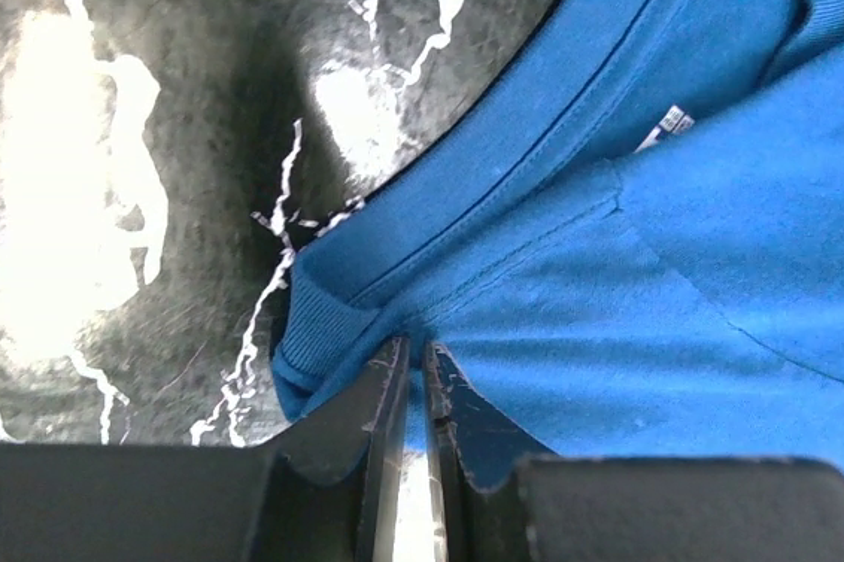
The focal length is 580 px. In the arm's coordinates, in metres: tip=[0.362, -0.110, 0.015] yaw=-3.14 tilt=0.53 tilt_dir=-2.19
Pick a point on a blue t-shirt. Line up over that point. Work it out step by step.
Blue t-shirt: pixel (682, 297)
Where the gripper would land: (409, 356)
Offset right in the image ≈ 0.088 m
Offset up in the image ≈ 0.003 m
Image right, in the arm's axes = (cos(yaw), sin(yaw)) = (cos(-3.14), sin(-3.14)) = (-1.000, -0.002)
Image up, in the arm's axes = (-sin(yaw), cos(yaw)) = (0.002, -1.000)
Move = offset right × image right + offset up × image up = 0.088 × (-1.000, -0.002) + 0.003 × (0.002, -1.000) = (-0.088, -0.003) m
Target = tip + move = (0.362, -0.110) + (-0.088, -0.003) = (0.274, -0.113) m
Length of the move = √((-0.088)² + (-0.003)²) = 0.088 m
Lined up already (within 0.02 m)? 0.088 ≥ 0.02, so no
